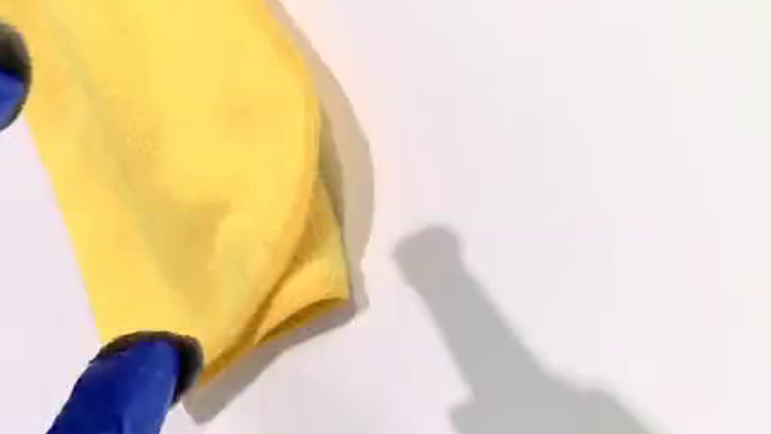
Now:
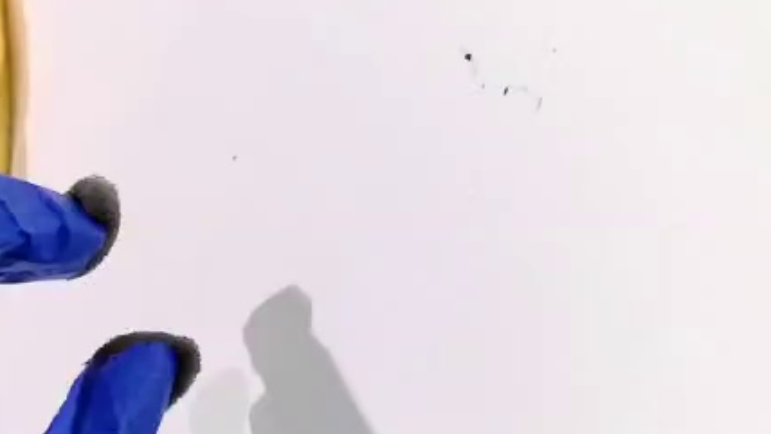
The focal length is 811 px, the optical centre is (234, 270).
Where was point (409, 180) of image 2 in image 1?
out of view
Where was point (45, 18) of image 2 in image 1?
out of view
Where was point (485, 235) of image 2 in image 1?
out of view
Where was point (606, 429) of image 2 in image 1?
out of view
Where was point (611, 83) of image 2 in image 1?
out of view
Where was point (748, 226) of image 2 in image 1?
out of view
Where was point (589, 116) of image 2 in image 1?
out of view
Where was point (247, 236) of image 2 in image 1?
[687, 18]
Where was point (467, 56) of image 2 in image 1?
out of view
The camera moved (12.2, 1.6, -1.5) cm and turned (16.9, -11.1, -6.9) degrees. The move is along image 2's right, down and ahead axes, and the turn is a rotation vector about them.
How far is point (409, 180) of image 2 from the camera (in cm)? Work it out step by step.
Match in image 1: out of view, so can't triangulate
Depth by eye ≈ 13.3 cm
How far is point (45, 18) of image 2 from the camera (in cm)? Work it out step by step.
Match in image 1: out of view, so can't triangulate
Depth by eye ≈ 29.0 cm
